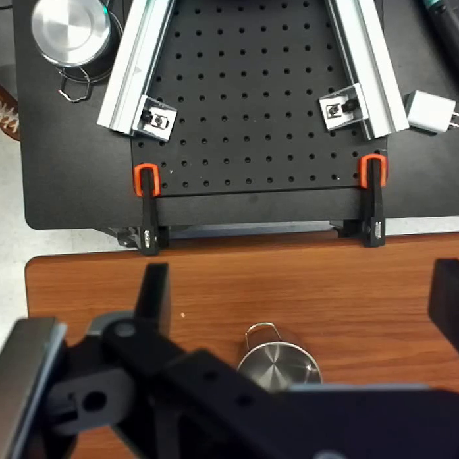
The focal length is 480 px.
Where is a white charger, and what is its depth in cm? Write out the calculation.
Location: (431, 112)
Edges: (405, 106), (452, 118)
Size in pixels = √((452 − 405)² + (118 − 106)²) = 49 px
Physical size ≈ 5.5 cm
Depth = focal length × physical size ÷ size in pixels = 480 × 5.5 ÷ 49 = 53.9 cm
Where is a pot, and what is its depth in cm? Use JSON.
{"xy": [278, 366], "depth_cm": 57.2}
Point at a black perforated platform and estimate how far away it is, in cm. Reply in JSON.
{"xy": [251, 97], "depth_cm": 57.9}
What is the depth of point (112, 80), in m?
0.561
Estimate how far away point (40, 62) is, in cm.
59.1
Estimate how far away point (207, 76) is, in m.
0.579
